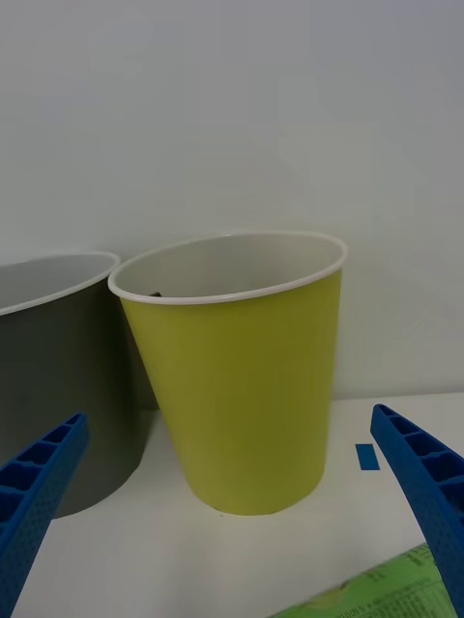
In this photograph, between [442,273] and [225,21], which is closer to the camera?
[225,21]

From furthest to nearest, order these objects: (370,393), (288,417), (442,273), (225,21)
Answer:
1. (370,393)
2. (442,273)
3. (225,21)
4. (288,417)

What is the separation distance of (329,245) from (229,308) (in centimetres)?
14.9

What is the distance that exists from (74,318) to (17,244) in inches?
7.88

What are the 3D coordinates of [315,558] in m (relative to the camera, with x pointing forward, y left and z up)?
(0.309, -0.070, -0.205)

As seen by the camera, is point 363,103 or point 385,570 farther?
point 363,103

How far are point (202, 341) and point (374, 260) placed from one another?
25.3 cm

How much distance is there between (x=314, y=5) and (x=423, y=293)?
1.025 feet

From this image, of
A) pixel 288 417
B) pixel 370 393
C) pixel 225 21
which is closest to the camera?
pixel 288 417

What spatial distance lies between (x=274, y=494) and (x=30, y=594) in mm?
219

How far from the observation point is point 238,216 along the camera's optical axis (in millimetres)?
422

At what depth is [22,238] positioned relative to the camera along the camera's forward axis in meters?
0.448

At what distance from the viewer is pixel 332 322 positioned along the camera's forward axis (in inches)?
11.59

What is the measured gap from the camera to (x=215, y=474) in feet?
1.110

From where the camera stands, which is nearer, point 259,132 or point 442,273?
point 259,132

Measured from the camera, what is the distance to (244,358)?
26.9 centimetres

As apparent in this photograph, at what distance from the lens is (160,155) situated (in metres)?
0.405

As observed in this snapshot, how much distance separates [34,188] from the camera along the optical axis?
0.426 meters

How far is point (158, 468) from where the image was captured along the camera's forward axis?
0.425 m

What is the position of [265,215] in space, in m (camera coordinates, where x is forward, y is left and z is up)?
(0.419, -0.038, 0.104)

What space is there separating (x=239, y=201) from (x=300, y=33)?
6.49 inches

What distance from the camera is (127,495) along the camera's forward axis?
395 mm

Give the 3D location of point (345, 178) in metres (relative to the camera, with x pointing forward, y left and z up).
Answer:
(0.397, -0.121, 0.139)
